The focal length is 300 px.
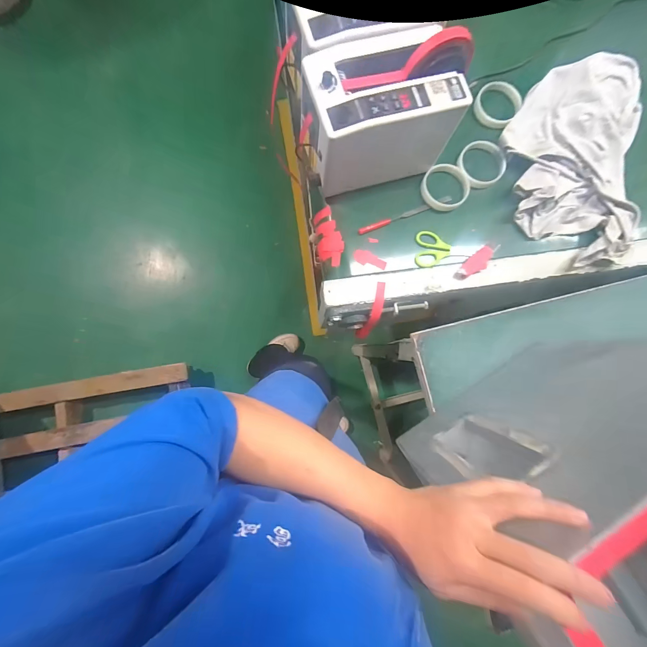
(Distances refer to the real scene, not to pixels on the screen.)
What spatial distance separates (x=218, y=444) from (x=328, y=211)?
43.6 centimetres

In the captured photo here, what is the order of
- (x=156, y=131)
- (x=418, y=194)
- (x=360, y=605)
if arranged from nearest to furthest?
1. (x=360, y=605)
2. (x=418, y=194)
3. (x=156, y=131)

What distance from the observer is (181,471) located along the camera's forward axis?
21.3cm

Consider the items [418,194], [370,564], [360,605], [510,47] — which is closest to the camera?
[360,605]

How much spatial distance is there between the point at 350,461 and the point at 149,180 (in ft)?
5.968

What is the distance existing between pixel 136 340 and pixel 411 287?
4.390 ft

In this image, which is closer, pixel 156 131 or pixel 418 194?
pixel 418 194

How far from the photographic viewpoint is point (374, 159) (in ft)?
1.608

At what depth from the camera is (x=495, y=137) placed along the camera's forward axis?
1.820 feet

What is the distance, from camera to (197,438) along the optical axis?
231 mm

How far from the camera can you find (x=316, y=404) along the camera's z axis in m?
0.492

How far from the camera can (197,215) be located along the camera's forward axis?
61.78 inches

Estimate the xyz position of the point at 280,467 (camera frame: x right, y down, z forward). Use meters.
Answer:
(-0.038, 0.127, 0.265)

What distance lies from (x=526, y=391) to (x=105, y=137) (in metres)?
1.930

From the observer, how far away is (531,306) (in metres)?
0.547

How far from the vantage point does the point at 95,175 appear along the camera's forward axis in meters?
1.494

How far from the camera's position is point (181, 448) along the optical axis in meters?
0.219

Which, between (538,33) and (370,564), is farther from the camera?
(538,33)

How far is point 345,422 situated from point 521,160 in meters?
0.980

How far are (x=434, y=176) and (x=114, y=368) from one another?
145.5cm

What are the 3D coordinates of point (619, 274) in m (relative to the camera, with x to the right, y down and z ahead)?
(0.531, -0.088, 0.538)

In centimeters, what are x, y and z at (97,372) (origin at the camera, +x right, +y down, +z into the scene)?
(-97.7, 21.2, 129.4)

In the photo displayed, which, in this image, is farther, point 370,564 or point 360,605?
point 370,564
